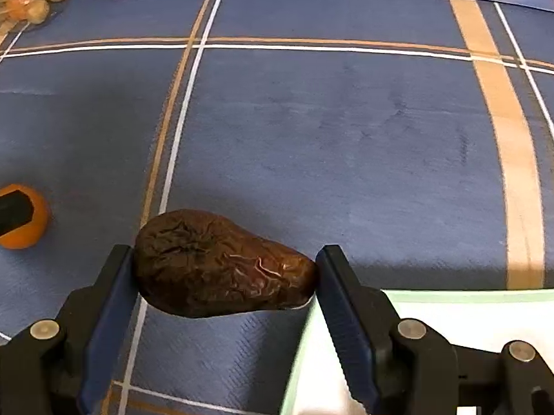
> Please check if the dark brown fruit near (198, 263)'s width goes beyond 60 mm.
Options: No | Yes
No
> How long is the dark brown fruit near (198, 263) in reality?
Options: 145 mm | 241 mm | 52 mm | 87 mm
52 mm
> Between the orange near (22, 240) and the dark brown fruit near (198, 263), which is at greater depth?
Options: the orange | the dark brown fruit
the orange
